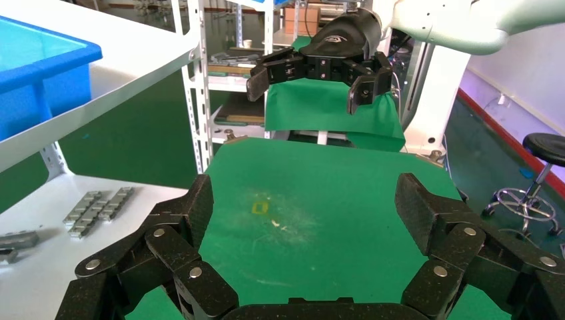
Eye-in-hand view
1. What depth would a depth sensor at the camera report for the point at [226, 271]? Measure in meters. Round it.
approximately 0.5 metres
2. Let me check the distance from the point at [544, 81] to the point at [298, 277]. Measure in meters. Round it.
approximately 3.2 metres
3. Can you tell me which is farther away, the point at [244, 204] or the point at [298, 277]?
the point at [244, 204]
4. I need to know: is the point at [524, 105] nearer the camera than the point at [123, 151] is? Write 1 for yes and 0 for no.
0
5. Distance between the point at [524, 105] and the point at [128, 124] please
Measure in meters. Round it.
approximately 3.6 metres
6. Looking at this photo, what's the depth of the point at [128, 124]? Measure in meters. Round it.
approximately 2.6 metres
